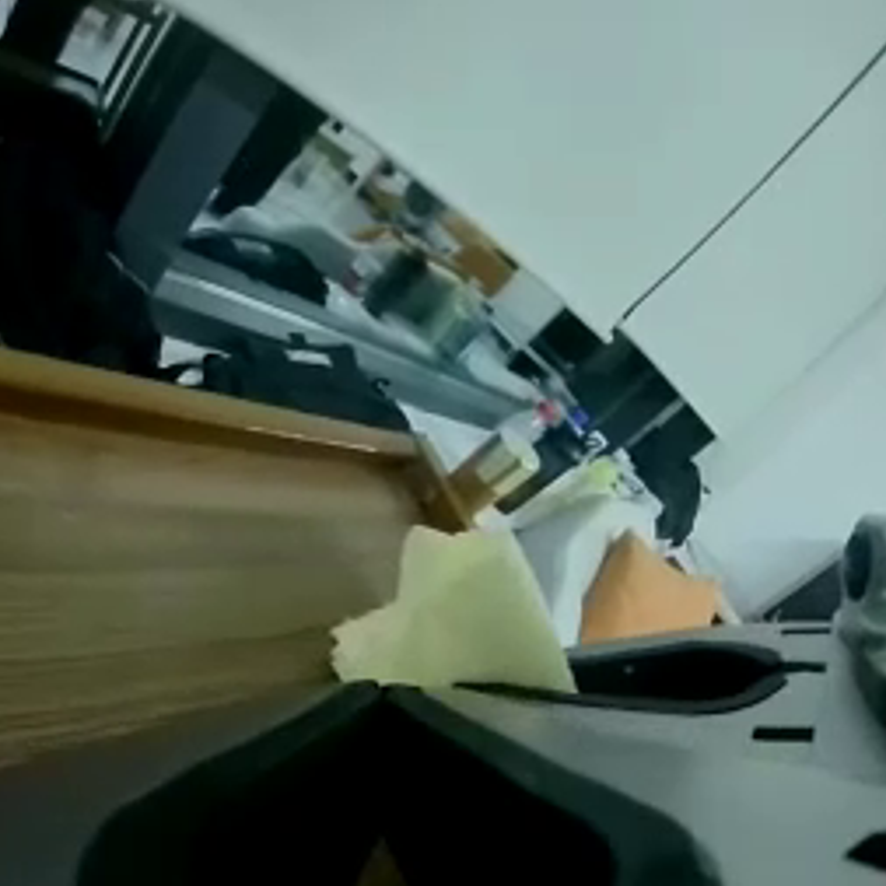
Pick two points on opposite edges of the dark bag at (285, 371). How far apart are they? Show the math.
Actual span ≈ 24.8 cm
Edge pixels: (213, 356), (381, 391)
Span in pixels = √((381 − 213)² + (391 − 356)²) = 172 px
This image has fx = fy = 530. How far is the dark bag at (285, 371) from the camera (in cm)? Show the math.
Distance = focal length × actual span / span in pixels = 530 × 24.8 / 172 = 76.4 cm
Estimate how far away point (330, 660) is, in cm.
14.7
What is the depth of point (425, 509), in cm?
22.6
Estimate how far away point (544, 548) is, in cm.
89.8
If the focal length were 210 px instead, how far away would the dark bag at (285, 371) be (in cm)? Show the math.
Distance = focal length × actual span / span in pixels = 210 × 24.8 / 172 = 30.3 cm
